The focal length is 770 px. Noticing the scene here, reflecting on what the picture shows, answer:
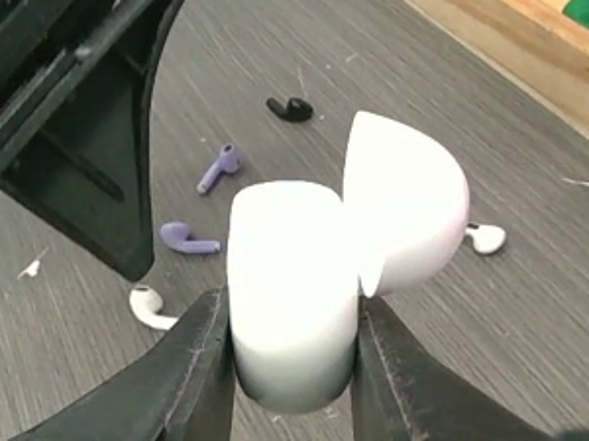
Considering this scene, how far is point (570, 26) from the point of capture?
1.344 feet

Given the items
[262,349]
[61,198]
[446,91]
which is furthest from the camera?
[446,91]

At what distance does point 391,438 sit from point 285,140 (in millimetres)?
383

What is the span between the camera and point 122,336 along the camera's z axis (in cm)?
36.3

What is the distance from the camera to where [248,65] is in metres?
0.522

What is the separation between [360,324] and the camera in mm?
125

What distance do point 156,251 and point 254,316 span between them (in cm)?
29.4

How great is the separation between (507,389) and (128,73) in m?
0.194

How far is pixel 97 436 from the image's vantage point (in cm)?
8.1

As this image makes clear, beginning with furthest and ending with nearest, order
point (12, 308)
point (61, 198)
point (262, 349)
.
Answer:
point (12, 308) > point (61, 198) > point (262, 349)

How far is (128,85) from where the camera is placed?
0.908 feet

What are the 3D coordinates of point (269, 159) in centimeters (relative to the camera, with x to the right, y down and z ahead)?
(-1.4, -3.5, 44.5)

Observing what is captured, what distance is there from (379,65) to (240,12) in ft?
0.445

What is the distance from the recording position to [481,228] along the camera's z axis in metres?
0.368

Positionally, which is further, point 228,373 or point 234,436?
point 234,436

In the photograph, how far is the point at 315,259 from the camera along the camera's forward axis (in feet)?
0.384

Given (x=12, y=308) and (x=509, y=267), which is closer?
(x=509, y=267)

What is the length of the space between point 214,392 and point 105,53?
183 mm

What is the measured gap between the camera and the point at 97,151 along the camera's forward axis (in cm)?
28.0

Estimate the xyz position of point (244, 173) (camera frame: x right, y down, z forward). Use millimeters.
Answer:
(-28, -27, 438)

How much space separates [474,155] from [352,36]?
154mm

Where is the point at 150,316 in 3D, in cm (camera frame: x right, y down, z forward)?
(-6.8, 4.5, 36.3)

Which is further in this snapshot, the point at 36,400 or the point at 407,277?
the point at 36,400
